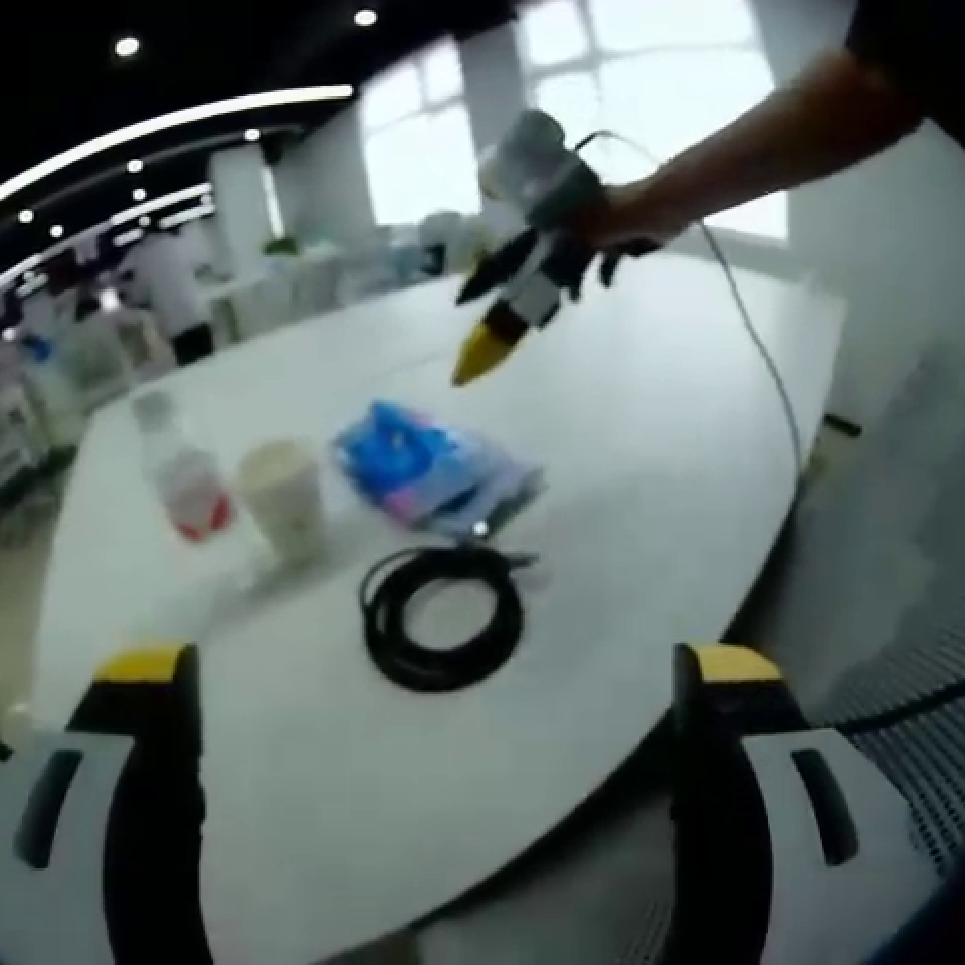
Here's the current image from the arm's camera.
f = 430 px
The maximum extent of the paper cup at (x=282, y=497) is roughly ten centimetres.
Out of the paper cup at (x=282, y=497) and the white round table at (x=656, y=443), the one further from the camera is the white round table.
The picture puts the blue tissue pack at (x=431, y=467) at a depth of thirty-five centimetres.
A string stretched from the red label at (x=220, y=515) to the white round table at (x=656, y=443) would measure forty-one centimetres.
